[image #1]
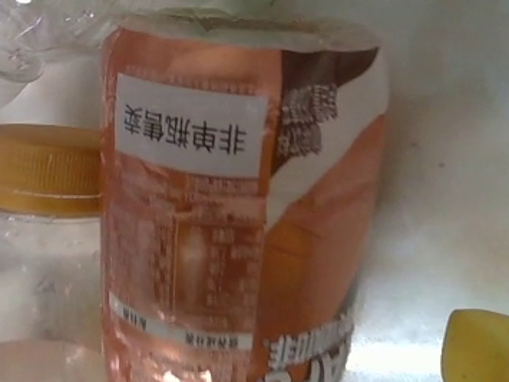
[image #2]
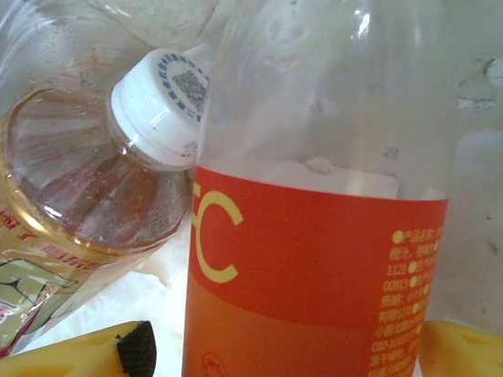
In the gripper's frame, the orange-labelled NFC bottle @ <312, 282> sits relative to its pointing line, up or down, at 3.4 centimeters up.
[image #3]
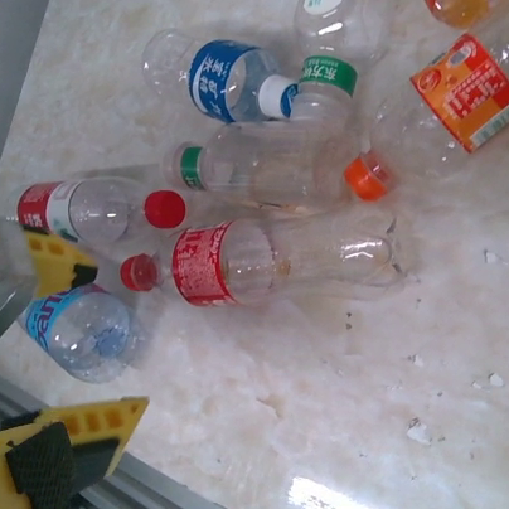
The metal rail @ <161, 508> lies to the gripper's left.
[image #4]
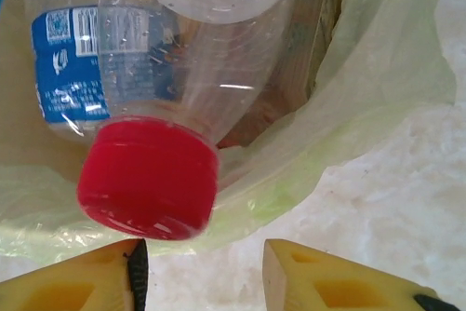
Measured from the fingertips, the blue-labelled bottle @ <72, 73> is 9.4 centimeters away.
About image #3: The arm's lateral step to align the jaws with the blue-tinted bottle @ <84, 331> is 18.3 centimeters left.
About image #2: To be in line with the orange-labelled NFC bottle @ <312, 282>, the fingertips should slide 0.4 centimeters right.
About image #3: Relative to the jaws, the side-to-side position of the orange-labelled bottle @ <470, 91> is 8.8 centimeters right.
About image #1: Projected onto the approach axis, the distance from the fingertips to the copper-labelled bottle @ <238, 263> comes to 0.9 centimeters.
